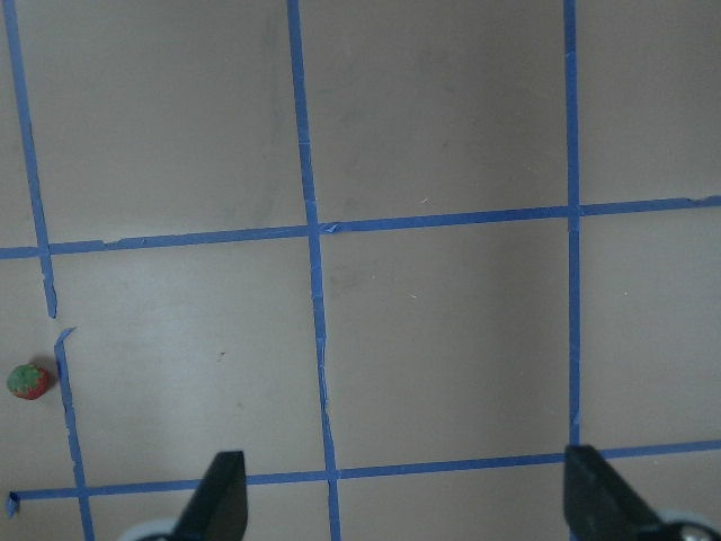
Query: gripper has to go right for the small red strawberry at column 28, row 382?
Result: no
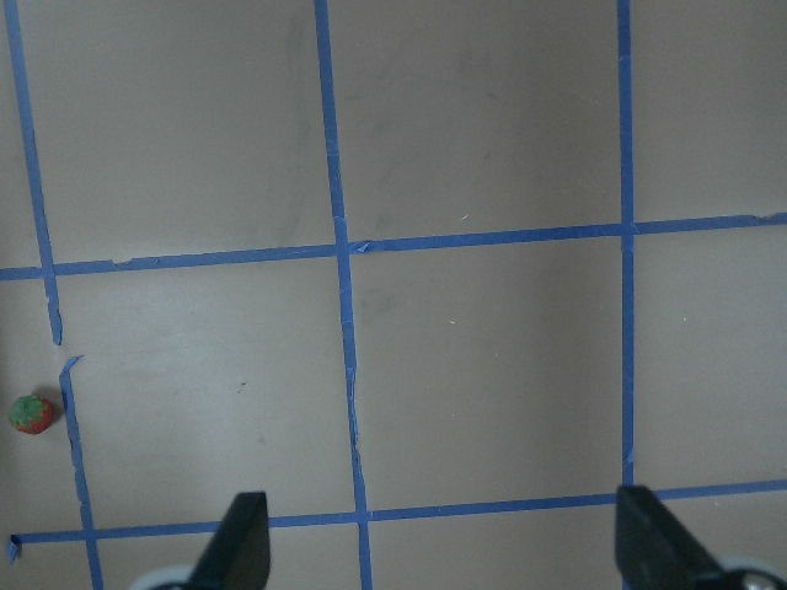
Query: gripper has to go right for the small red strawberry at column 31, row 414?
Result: no
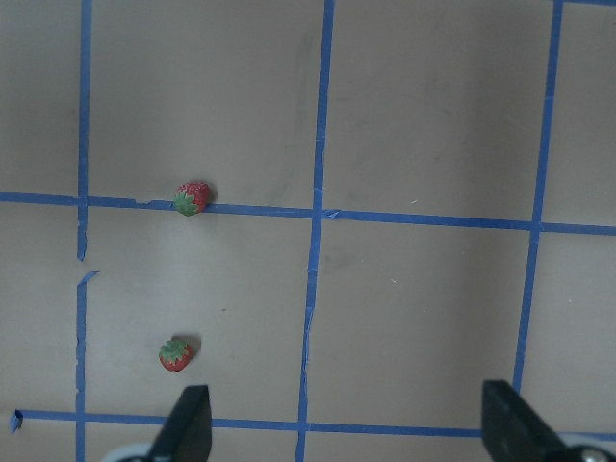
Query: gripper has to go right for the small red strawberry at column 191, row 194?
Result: no
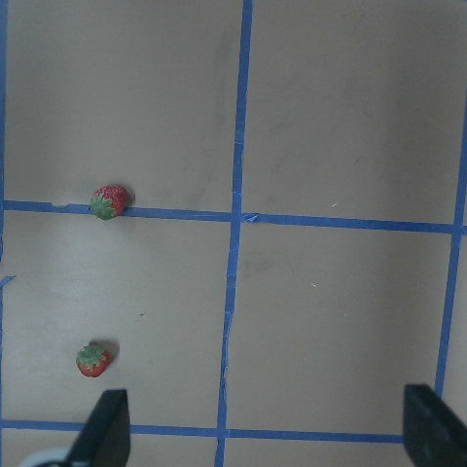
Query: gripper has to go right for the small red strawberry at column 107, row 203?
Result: no
